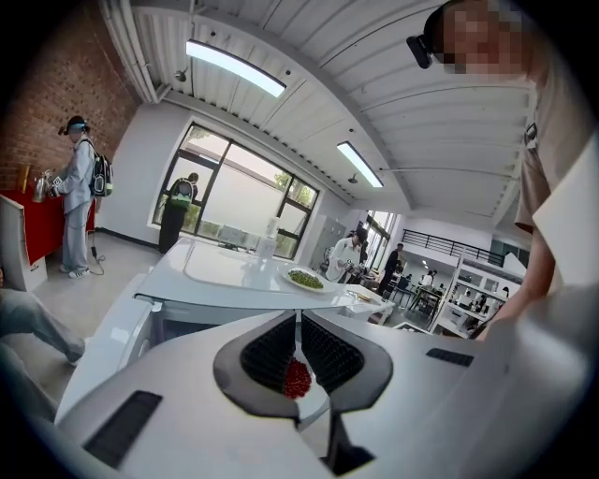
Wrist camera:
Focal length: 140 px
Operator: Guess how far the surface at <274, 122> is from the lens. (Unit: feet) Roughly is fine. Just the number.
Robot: 7
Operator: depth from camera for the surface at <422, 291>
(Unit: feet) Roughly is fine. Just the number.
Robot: 10
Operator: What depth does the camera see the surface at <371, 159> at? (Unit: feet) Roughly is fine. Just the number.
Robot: 7
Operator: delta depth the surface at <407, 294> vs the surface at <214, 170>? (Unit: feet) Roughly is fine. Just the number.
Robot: 4
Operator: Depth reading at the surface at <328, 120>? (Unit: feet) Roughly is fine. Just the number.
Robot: 6
